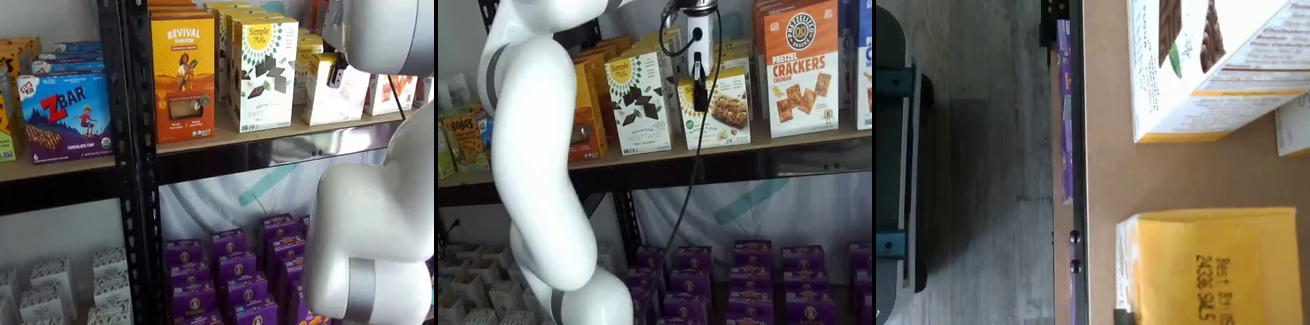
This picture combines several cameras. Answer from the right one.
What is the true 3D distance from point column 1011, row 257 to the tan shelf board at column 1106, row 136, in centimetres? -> 75
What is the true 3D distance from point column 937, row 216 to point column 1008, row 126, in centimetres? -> 26
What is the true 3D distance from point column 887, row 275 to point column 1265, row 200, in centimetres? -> 54
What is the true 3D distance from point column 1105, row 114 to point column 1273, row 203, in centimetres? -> 12
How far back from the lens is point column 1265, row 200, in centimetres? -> 26
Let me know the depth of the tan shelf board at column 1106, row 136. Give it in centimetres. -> 25
